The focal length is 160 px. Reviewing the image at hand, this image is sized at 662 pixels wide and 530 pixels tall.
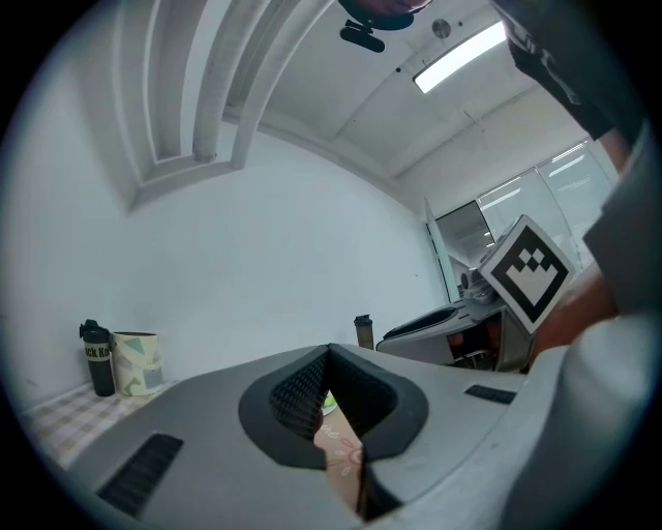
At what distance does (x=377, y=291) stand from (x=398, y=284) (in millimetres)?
346

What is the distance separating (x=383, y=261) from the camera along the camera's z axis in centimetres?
133.0

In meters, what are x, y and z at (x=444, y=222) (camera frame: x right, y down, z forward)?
(2.016, -0.761, 2.384)

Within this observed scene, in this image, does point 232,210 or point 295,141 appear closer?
point 232,210

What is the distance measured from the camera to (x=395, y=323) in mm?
1172

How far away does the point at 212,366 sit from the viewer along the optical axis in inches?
18.24

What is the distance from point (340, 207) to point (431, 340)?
1.224 meters

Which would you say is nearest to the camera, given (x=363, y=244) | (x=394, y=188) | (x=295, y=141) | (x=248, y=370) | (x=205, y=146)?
(x=248, y=370)

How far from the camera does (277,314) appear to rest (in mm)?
693

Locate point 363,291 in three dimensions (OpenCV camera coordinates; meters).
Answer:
(0.226, 0.188, 1.071)

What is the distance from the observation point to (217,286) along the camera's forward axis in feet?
1.897

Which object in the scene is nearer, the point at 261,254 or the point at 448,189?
the point at 261,254

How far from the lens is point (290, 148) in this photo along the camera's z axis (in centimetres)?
112.3

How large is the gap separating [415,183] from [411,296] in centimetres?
237.1

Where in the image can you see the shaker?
(363, 331)

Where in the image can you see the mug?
(137, 362)

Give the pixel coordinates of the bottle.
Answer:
[96,357]

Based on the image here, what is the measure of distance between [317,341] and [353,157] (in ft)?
7.790

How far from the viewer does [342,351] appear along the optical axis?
3.63 inches

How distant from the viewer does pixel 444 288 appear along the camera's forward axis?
2154 millimetres
